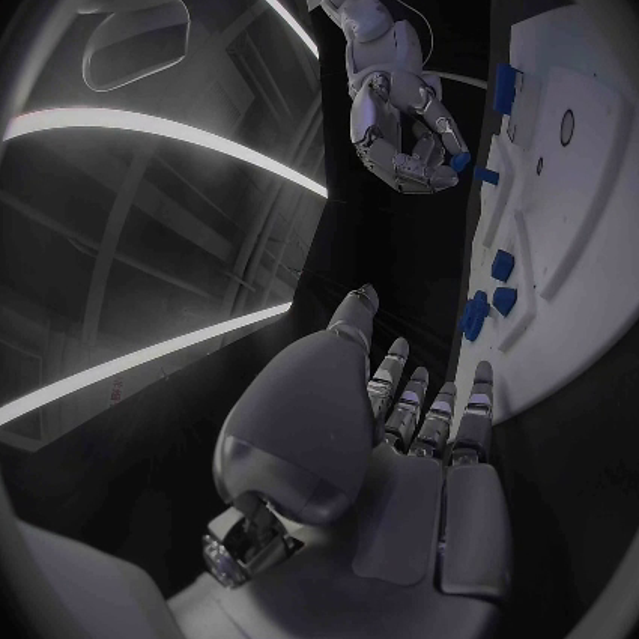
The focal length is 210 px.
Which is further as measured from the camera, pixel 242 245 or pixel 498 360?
pixel 242 245

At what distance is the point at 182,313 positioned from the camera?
2.150 meters

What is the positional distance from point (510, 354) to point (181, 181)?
8.261 feet

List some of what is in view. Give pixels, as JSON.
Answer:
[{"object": "peg", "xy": [459, 160]}]

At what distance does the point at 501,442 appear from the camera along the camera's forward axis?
10.4 cm

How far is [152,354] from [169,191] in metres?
1.324

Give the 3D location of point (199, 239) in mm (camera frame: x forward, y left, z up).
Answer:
(2103, 1412, 736)

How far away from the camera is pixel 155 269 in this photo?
67.26 inches

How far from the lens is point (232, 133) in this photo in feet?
6.410

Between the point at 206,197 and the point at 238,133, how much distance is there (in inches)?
30.20

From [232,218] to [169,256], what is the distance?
0.934 m

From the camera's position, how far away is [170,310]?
199.6 centimetres

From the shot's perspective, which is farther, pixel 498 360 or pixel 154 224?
pixel 154 224

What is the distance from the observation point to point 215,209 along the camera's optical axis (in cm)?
218.1

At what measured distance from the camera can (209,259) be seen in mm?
2322

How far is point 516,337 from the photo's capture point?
114 millimetres

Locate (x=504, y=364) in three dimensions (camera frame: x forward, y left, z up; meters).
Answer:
(0.127, -0.155, -0.031)

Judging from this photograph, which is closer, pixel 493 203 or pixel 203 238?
pixel 493 203
